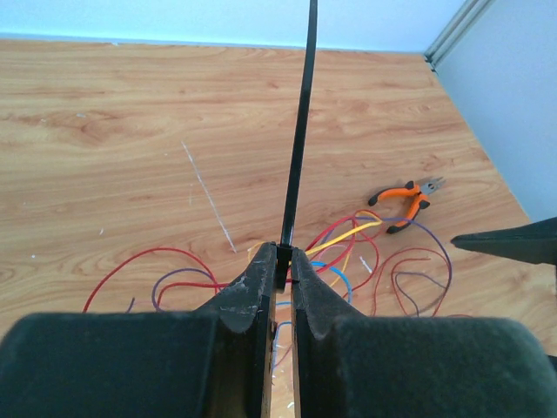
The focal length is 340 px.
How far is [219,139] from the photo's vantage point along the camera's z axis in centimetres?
47.1

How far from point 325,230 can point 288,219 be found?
1.029ft

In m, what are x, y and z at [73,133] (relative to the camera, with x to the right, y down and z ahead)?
(-0.254, -0.095, 0.406)

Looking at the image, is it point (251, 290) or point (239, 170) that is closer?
point (251, 290)

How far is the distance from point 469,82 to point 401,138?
0.954 ft

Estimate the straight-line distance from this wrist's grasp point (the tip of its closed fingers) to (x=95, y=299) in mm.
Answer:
271

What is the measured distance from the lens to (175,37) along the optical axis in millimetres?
536

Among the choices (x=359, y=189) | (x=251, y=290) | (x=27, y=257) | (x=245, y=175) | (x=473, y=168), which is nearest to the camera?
(x=251, y=290)

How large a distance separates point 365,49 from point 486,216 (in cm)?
41.6

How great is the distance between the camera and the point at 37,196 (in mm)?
360

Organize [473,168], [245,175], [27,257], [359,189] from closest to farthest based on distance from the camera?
1. [27,257]
2. [245,175]
3. [359,189]
4. [473,168]

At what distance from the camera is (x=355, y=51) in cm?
67.7

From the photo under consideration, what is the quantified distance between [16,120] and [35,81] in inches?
2.58

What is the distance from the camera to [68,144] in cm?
39.8

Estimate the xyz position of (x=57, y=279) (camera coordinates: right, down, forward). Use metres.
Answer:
(-0.223, 0.067, 0.331)

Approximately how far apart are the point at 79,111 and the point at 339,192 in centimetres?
35.9

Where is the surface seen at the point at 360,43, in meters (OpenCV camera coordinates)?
(0.158, -0.346, 0.694)

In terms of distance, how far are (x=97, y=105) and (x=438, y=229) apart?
51.6 cm

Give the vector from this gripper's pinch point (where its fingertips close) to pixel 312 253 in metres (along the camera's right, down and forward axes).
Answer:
(0.038, 0.035, 0.286)

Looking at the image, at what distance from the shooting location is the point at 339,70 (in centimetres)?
63.1

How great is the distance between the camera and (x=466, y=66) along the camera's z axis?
74.0cm

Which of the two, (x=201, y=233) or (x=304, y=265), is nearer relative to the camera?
(x=304, y=265)

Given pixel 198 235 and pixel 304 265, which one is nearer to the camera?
pixel 304 265

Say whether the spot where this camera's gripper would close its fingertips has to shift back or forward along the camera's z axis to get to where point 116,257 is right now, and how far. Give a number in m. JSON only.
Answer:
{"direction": "forward", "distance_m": 0.209}

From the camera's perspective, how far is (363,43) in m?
0.697

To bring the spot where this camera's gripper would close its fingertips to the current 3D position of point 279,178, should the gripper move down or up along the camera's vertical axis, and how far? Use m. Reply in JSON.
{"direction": "up", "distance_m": 0.066}

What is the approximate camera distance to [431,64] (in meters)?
0.801
